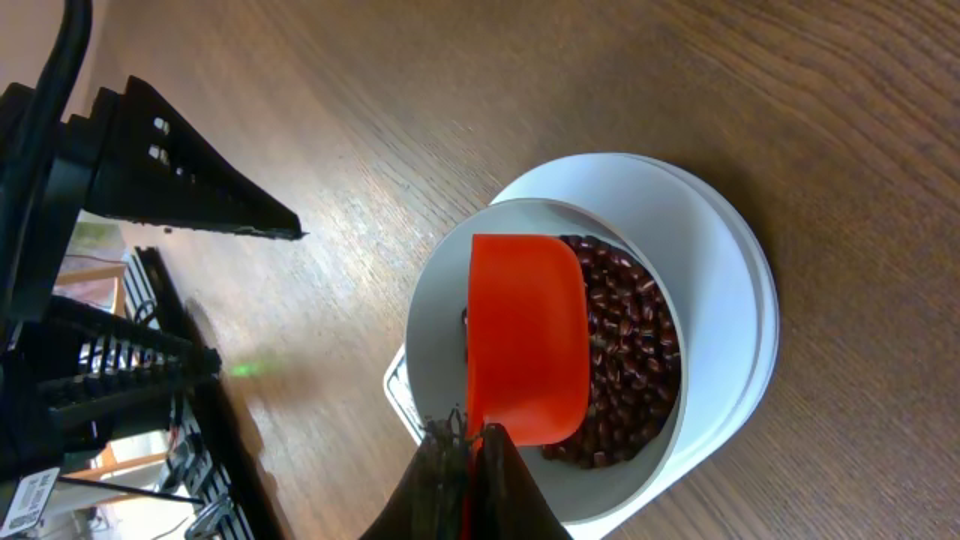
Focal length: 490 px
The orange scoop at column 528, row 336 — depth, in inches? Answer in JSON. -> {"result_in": 4.7}
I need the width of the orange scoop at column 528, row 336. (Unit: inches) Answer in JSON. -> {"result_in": 1.2}
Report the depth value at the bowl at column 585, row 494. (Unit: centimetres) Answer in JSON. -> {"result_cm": 18.0}
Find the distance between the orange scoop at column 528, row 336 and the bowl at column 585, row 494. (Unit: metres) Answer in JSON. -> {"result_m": 0.095}
